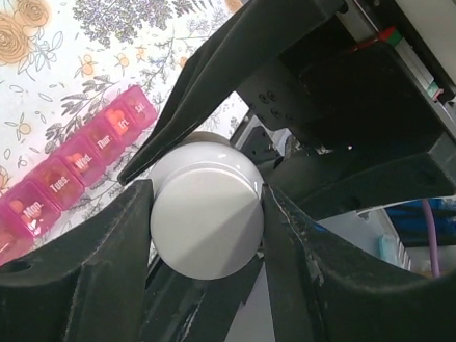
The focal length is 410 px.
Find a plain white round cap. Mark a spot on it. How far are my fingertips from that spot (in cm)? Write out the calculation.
Where the fingertips would meet: at (207, 193), depth ≈ 14.9 cm
Plain white round cap: at (206, 218), depth ≈ 13.5 cm
Ahead = object depth - fingertip depth = 13.5 - 14.9 = -1.4 cm
Right of the fingertips ≈ 0.0 cm
Down from the fingertips ≈ 0.7 cm
Straight-line distance = √(ahead² + right² + down²) = √((-1.4)² + 0.0² + 0.7²) = 1.6 cm
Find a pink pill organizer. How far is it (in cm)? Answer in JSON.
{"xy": [3, 226], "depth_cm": 27.8}
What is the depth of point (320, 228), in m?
0.100
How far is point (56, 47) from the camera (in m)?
0.364
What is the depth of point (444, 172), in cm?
13.8
